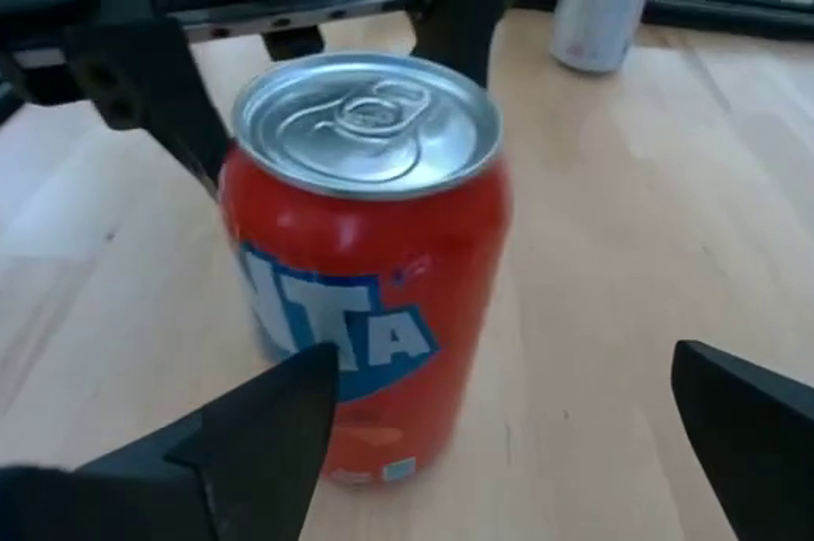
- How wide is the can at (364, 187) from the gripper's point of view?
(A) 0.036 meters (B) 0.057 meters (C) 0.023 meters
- B
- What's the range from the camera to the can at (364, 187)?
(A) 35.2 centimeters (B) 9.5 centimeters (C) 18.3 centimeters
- B
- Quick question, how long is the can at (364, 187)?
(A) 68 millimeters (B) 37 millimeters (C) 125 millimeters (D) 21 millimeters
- C
